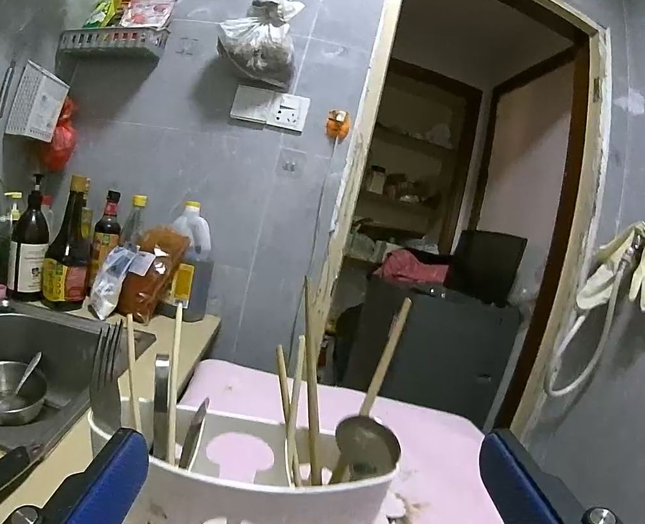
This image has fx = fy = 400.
> Tell me the distance from the camera to point column 56, row 442. [cm] No need to be exact.
29 cm
> How far into the scene is point column 184, row 135, counting from the camera (cm)? No need to be exact.
85 cm
> Would point column 166, row 268 be farther from the viewpoint than point column 407, row 163?
no
> what is distance of point column 411, row 327 to the camera
[cm] No need to be exact.
132 cm
